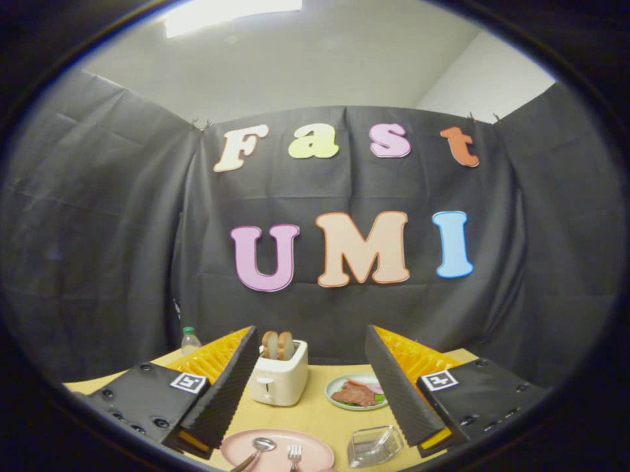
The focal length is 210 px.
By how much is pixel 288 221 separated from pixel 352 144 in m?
0.459

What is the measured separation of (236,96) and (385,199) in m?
1.825

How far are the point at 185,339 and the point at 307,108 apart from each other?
118.6cm

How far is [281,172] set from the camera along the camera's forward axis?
855mm

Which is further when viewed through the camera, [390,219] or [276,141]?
[276,141]

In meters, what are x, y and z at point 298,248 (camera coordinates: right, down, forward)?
(-0.060, 0.054, 0.797)

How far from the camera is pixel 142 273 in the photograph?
0.728m

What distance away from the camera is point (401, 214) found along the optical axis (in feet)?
2.488

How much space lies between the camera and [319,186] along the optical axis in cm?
82.1

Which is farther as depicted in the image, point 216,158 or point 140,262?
point 216,158

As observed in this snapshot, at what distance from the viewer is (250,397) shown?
0.407 meters

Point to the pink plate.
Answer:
[313, 453]

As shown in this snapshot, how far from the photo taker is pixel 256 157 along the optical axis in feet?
2.920

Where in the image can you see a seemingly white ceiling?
(313, 59)

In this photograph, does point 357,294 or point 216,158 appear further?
point 216,158

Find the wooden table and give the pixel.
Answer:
[313, 419]

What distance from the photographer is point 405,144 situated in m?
0.793

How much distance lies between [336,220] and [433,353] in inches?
28.25

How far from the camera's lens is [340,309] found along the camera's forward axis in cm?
74.5

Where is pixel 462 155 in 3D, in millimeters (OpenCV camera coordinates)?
(665, -433, 741)
